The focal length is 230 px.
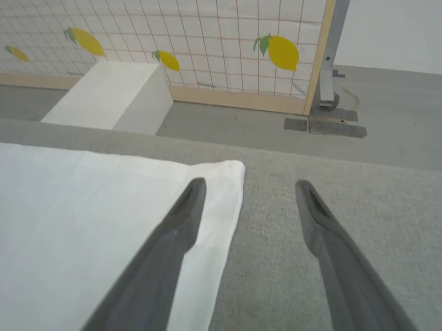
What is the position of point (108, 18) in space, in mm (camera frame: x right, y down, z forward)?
(-309, -406, 641)

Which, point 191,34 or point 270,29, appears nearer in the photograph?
point 270,29

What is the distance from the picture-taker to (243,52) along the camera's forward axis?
1.987 feet

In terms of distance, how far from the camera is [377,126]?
0.664 m

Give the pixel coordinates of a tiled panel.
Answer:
[225, 37]

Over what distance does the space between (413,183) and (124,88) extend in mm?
700

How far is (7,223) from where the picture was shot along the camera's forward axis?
18.8cm

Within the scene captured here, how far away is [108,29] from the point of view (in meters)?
0.672

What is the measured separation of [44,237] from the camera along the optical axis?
0.176 meters

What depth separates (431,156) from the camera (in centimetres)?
57.8

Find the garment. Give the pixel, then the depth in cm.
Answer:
(87, 207), 18.9 cm

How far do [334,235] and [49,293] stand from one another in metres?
0.177

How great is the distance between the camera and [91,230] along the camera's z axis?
6.89 inches

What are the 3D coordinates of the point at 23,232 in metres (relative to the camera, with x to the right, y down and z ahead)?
(-0.149, 0.051, 0.181)

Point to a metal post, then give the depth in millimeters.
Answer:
[330,55], 686 millimeters

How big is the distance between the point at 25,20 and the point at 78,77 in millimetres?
215

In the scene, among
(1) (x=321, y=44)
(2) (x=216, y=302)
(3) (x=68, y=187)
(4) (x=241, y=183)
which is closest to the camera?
(2) (x=216, y=302)

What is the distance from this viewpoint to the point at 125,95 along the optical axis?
2.134 feet

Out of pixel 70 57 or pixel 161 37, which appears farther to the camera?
pixel 70 57

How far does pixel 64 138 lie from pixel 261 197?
0.225 meters
